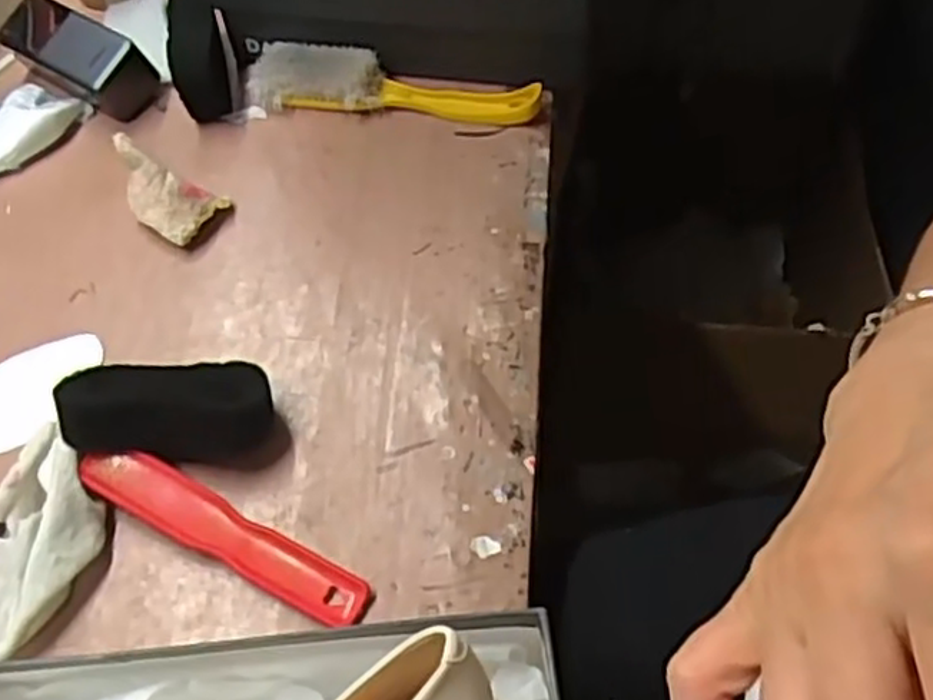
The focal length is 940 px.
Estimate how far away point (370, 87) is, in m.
0.724
